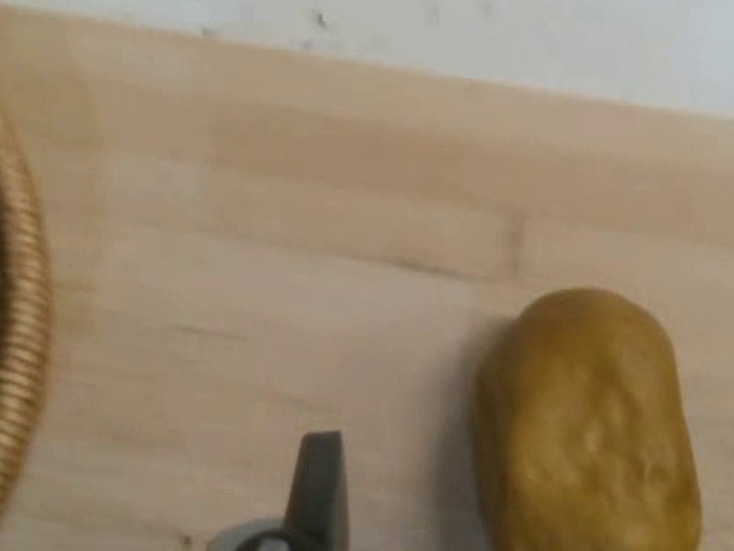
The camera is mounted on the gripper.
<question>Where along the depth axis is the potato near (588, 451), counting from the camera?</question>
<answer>around 274 millimeters</answer>
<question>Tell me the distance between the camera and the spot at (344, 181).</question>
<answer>around 352 millimeters</answer>
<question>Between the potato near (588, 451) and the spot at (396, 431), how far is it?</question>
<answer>around 71 millimeters</answer>
